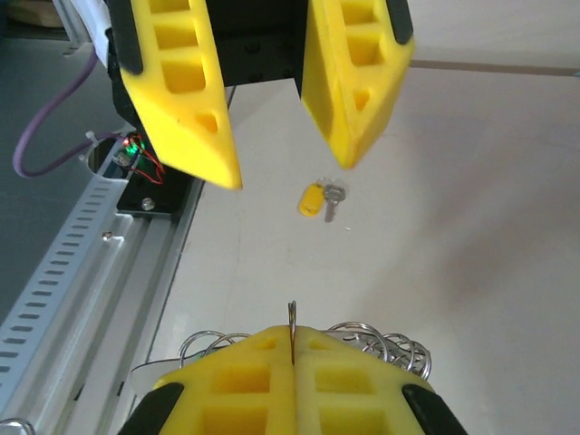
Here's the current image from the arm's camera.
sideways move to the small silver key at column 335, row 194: 5 centimetres right.
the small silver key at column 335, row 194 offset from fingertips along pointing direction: 30 centimetres.
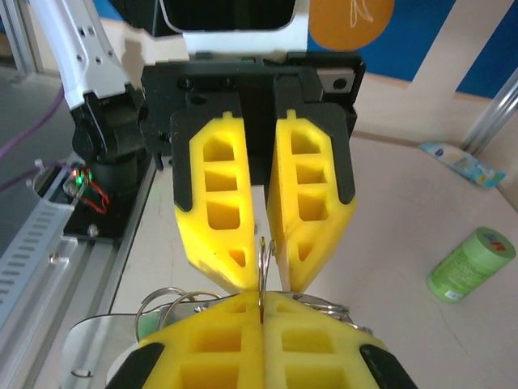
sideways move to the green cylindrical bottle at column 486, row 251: 26 centimetres right.
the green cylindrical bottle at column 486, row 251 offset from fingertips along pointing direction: 23 centimetres.
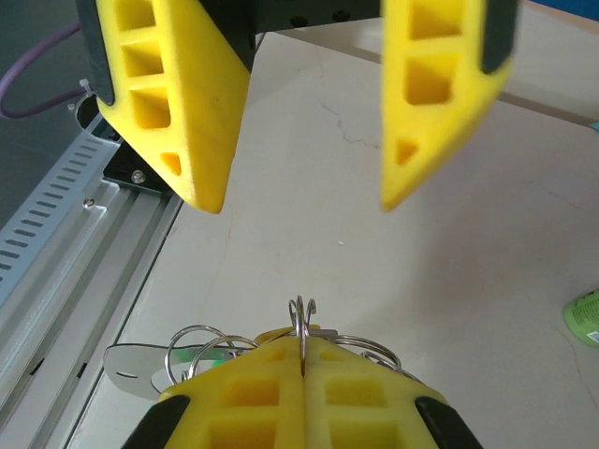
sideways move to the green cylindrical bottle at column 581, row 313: 28 centimetres right.
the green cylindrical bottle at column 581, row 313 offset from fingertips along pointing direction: 21 centimetres.
